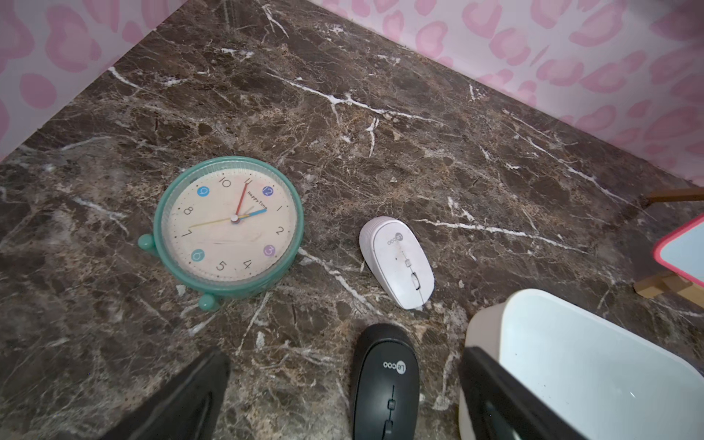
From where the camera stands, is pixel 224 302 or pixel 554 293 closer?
pixel 224 302

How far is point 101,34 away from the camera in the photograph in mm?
310

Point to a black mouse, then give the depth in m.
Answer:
(384, 381), 0.203 m

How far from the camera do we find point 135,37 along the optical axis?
338mm

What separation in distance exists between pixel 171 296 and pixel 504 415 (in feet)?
0.806

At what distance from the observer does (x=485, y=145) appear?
0.402 meters

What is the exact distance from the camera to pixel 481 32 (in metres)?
0.431

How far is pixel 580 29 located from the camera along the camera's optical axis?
398 mm

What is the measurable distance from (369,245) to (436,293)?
0.097 metres

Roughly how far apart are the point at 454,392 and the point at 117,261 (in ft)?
1.091

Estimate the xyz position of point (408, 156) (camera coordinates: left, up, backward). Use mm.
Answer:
(-91, 84, -351)

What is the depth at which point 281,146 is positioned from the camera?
1.004ft

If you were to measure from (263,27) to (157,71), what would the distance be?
172mm

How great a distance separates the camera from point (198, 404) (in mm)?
77

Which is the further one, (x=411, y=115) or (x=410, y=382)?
(x=411, y=115)

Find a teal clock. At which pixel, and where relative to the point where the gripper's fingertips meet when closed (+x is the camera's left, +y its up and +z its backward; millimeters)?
(227, 228), offset (104, 43, -126)

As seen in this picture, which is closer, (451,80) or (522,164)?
(522,164)

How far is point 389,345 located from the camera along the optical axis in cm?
21.5

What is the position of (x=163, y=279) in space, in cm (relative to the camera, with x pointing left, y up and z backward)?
(16.1, -5.1, -22.0)
